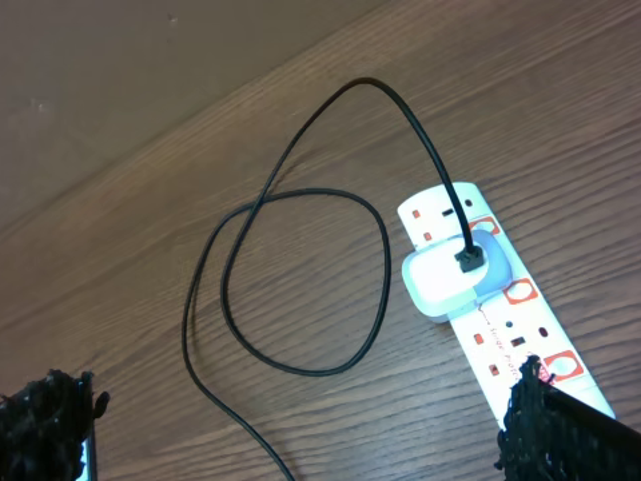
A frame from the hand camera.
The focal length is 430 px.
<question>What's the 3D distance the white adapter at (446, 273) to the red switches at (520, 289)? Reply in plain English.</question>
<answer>Straight-line distance, the white adapter at (446, 273) to the red switches at (520, 289): 0.058 m.</answer>
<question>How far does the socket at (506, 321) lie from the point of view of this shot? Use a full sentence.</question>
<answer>In this image, the depth of the socket at (506, 321) is roughly 0.304 m.</answer>
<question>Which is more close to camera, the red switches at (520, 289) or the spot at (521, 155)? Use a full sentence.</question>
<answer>Comparing the red switches at (520, 289) with the spot at (521, 155), the nearer to the camera is the red switches at (520, 289).</answer>
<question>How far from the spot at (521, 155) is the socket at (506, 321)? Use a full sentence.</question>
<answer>The straight-line distance between the socket at (506, 321) and the spot at (521, 155) is 0.148 m.</answer>
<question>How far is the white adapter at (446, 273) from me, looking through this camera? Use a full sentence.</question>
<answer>The camera is separated from the white adapter at (446, 273) by 0.298 m.</answer>
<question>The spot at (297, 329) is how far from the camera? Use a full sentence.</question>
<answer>The spot at (297, 329) has a depth from the camera of 0.388 m.</answer>
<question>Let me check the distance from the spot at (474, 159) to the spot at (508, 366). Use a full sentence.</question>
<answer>distance from the spot at (474, 159) to the spot at (508, 366) is roughly 0.179 m</answer>
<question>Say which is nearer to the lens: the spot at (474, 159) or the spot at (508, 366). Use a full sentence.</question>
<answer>Comparing the spot at (474, 159) and the spot at (508, 366), the smaller distance from the camera belongs to the spot at (508, 366).</answer>
